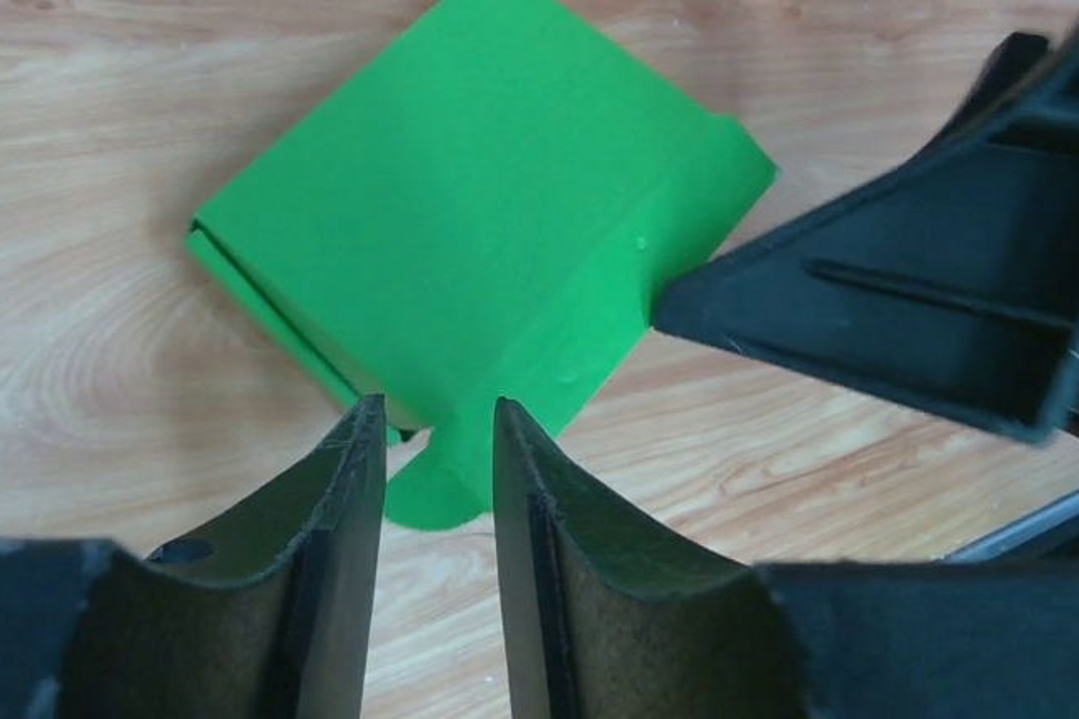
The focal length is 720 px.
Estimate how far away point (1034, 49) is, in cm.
19.3
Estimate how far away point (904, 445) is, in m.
0.332
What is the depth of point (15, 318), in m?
0.187
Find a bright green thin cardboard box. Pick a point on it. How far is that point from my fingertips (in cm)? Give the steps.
Where the fingertips would meet: pixel (437, 410), depth ≈ 14.9 cm
Bright green thin cardboard box: pixel (448, 240), depth ≈ 17.8 cm
Ahead = object depth - fingertip depth = 17.8 - 14.9 = 2.9 cm
Right of the fingertips ≈ 0.3 cm
Down from the fingertips ≈ -3.9 cm
Straight-line distance = sqrt(ahead^2 + right^2 + down^2) = sqrt(2.9^2 + 0.3^2 + (-3.9)^2) = 4.9 cm
